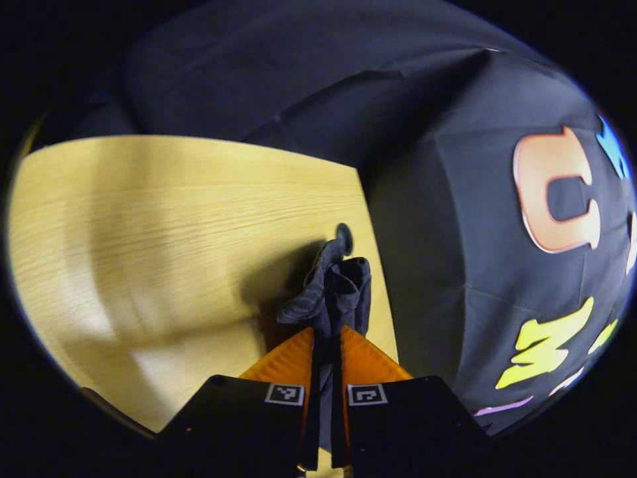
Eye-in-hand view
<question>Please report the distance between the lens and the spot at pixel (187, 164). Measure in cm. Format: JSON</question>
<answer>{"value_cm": 14.5}</answer>
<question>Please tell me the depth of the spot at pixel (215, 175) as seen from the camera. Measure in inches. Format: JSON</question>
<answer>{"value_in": 6.5}</answer>
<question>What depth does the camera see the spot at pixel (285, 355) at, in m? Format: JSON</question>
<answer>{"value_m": 0.098}</answer>
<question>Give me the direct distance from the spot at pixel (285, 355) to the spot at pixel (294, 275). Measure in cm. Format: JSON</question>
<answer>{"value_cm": 12.3}</answer>
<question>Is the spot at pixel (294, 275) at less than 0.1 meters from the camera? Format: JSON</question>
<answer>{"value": false}</answer>
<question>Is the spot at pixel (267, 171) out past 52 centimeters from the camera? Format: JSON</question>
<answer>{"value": false}</answer>
